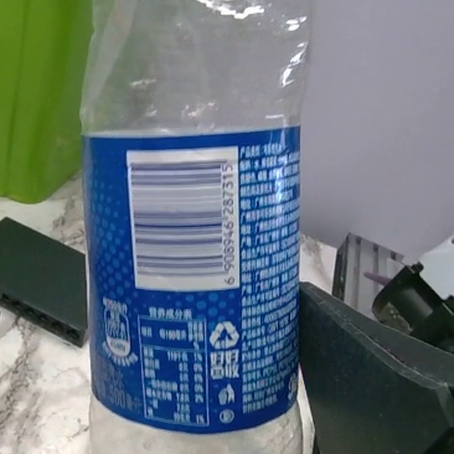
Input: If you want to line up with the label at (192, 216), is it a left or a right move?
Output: I'm going with right.
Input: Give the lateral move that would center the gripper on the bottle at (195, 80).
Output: Estimate: 0.013 metres right.
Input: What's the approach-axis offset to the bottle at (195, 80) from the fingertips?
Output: About 0.011 metres, forward only.
